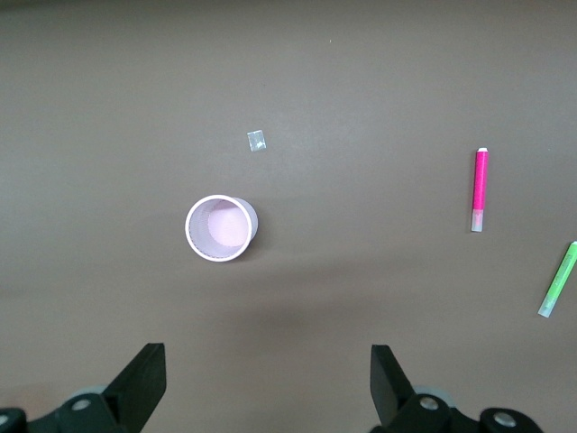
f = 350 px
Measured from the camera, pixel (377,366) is 137 millimeters away.
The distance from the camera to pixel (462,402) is 582 millimeters.
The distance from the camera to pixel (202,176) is 550 millimeters.
